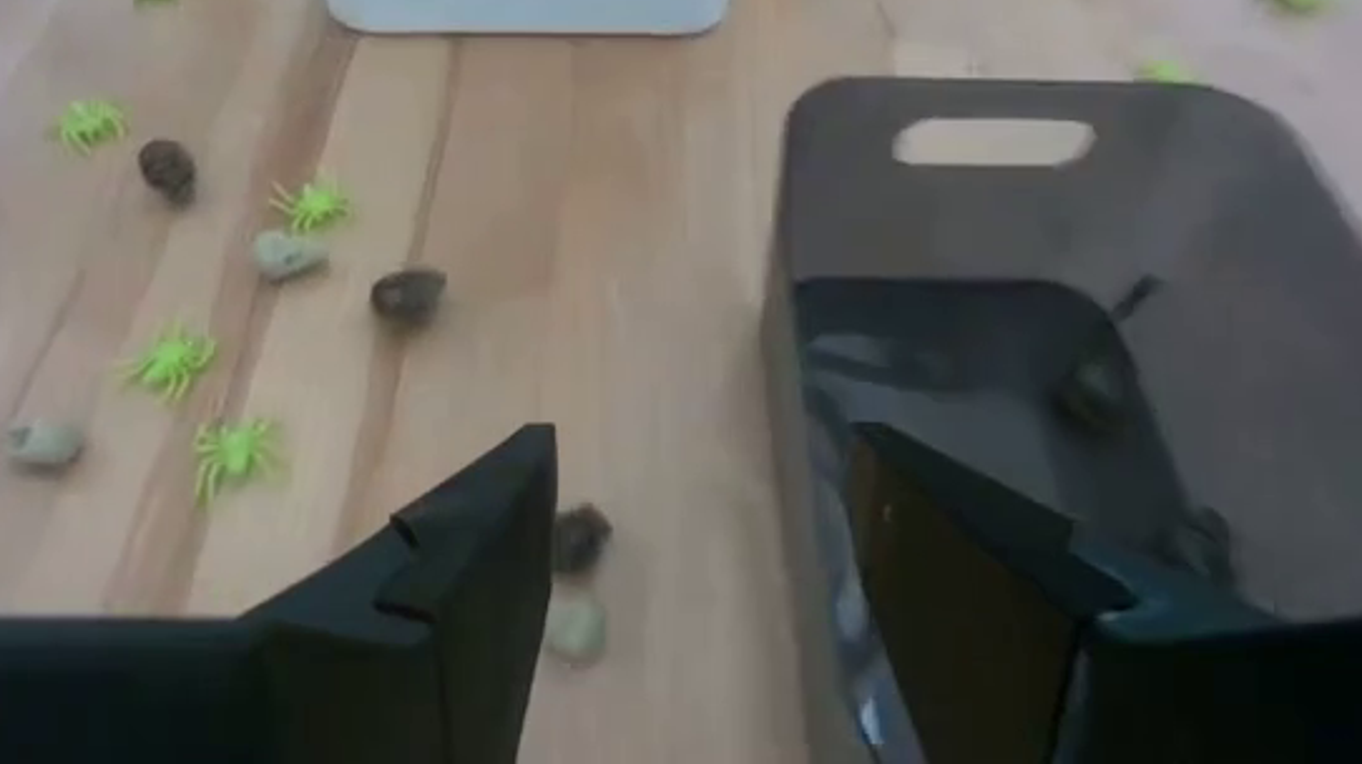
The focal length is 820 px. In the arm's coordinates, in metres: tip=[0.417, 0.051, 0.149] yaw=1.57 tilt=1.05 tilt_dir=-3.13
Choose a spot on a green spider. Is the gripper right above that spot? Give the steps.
Green spider: pixel (234, 446)
Where the gripper would land: (666, 709)
Offset right in the image ≈ -0.131 m
Offset up in the image ≈ 0.071 m
Image right, in the arm's axes = (cos(yaw), sin(yaw)) = (cos(1.57), sin(1.57)) = (0.001, 1.000)
Image up, in the arm's axes = (-sin(yaw), cos(yaw)) = (-1.000, 0.001)
Move = offset right · image right + offset up · image up = -0.131 · (0.001, 1.000) + 0.071 · (-1.000, 0.001) = (-0.071, -0.131) m
New position = tip + move = (0.417, 0.051) + (-0.071, -0.131) = (0.346, -0.080) m
Length of the move = √((-0.071)² + (-0.131)²) = 0.149 m
Lined up (within 0.02 m)? 0.149 ≥ 0.02, so no
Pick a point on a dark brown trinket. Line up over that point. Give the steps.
Dark brown trinket: pixel (167, 162)
Where the gripper would land: (666, 709)
Offset right in the image ≈ -0.178 m
Offset up in the image ≈ 0.175 m
Image right, in the arm's axes = (cos(yaw), sin(yaw)) = (cos(1.57), sin(1.57)) = (0.001, 1.000)
Image up, in the arm's axes = (-sin(yaw), cos(yaw)) = (-1.000, 0.001)
Move = offset right · image right + offset up · image up = -0.178 · (0.001, 1.000) + 0.175 · (-1.000, 0.001) = (-0.175, -0.178) m
New position = tip + move = (0.417, 0.051) + (-0.175, -0.178) = (0.242, -0.127) m
Length of the move = √((-0.175)² + (-0.178)²) = 0.250 m
Already lined up (within 0.02 m)? 0.250 ≥ 0.02, so no
